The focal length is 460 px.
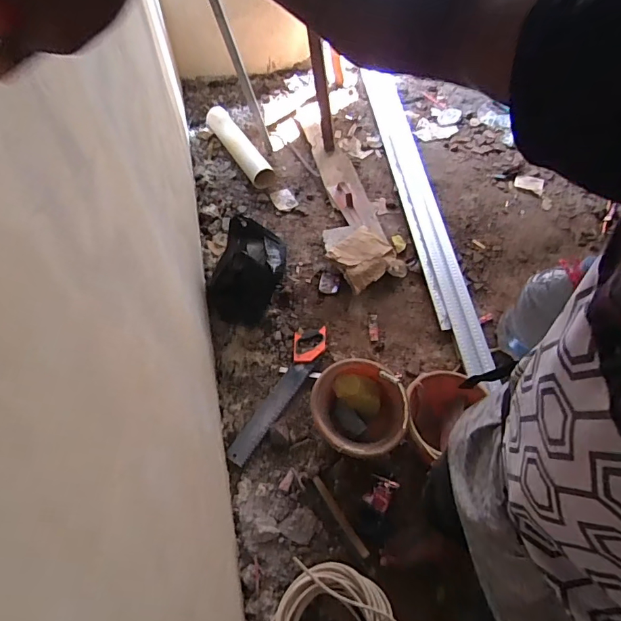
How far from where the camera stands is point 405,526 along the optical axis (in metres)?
1.32

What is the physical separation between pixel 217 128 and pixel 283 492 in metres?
1.85

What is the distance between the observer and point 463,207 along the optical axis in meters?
2.02

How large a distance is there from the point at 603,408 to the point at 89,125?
2.598 ft

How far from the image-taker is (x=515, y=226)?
197.4cm

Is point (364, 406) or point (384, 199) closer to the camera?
point (364, 406)

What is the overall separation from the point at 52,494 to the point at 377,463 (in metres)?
1.17

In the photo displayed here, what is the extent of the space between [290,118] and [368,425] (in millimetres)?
1777

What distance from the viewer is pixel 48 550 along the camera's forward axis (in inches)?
14.44

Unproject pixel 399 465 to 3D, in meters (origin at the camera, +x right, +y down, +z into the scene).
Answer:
(0.274, 0.478, 1.432)

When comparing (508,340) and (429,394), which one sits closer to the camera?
(429,394)

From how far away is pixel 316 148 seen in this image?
7.546 ft

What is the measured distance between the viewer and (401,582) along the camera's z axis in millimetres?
1237

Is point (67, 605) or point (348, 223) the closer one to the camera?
point (67, 605)

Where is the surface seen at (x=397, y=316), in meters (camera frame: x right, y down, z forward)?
(0.324, 0.024, 1.735)

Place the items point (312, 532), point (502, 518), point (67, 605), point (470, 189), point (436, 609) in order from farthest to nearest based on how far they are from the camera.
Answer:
point (470, 189) → point (312, 532) → point (436, 609) → point (502, 518) → point (67, 605)

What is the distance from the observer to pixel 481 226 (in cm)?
198.2

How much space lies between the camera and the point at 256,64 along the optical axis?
98.08 inches

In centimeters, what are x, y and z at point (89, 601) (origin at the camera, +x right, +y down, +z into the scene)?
(-20.8, 27.3, 42.7)

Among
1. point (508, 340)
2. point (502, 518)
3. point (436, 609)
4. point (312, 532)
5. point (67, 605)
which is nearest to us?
point (67, 605)

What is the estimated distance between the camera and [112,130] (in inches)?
34.81

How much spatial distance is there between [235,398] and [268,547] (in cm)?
47.7

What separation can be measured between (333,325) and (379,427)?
442 mm
